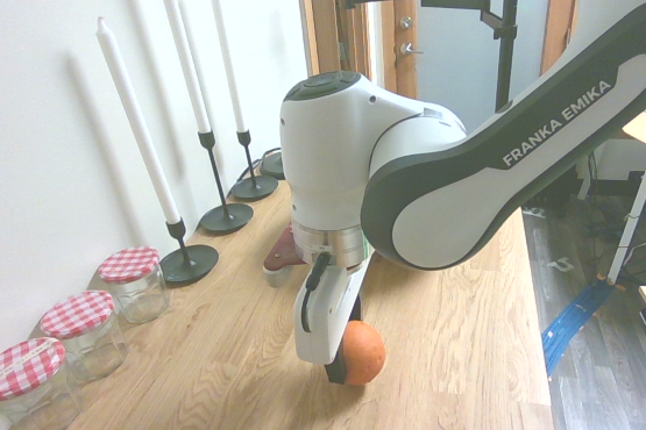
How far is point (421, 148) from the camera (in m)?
0.34
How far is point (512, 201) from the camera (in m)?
0.32
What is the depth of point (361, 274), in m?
0.54
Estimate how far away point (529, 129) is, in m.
0.30
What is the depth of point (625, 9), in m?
0.29
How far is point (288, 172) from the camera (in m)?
0.42
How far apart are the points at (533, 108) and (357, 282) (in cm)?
29.4
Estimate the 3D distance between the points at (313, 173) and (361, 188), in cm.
4.8
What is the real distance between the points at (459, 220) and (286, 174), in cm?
17.5
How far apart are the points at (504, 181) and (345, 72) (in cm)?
17.4
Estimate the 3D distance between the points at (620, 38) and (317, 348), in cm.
34.3
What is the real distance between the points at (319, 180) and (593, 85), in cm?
22.0
